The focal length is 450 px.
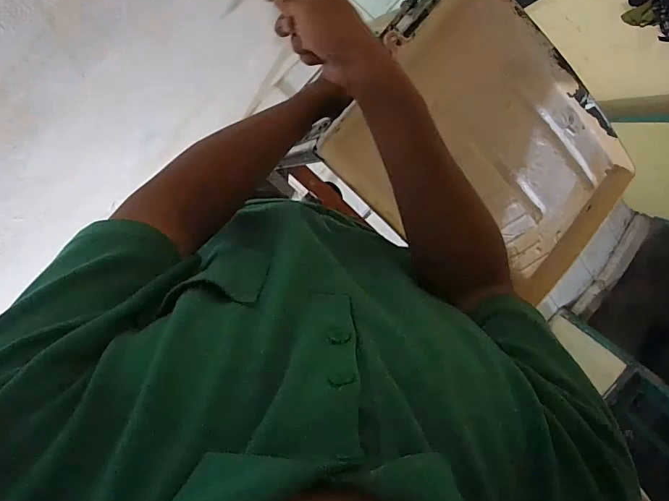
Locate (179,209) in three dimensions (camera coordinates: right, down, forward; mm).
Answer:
(-133, -35, 367)

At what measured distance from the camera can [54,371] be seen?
0.565 ft

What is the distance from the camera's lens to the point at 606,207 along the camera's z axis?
487 mm

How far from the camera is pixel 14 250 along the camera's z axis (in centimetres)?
61.2

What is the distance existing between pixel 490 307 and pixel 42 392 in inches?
12.14

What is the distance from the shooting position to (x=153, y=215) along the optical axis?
351 mm

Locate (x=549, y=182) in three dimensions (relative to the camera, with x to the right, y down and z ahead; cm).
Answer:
(27.4, -7.3, 50.8)

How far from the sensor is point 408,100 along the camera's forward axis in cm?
33.7

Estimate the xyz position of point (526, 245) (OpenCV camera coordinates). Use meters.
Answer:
(0.241, 0.001, 0.521)

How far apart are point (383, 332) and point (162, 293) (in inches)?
5.18

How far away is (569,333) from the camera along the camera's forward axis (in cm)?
210.6

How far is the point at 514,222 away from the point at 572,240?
88mm

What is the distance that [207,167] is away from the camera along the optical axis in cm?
38.0

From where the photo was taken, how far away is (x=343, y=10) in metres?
0.320

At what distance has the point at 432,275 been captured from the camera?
36.2cm
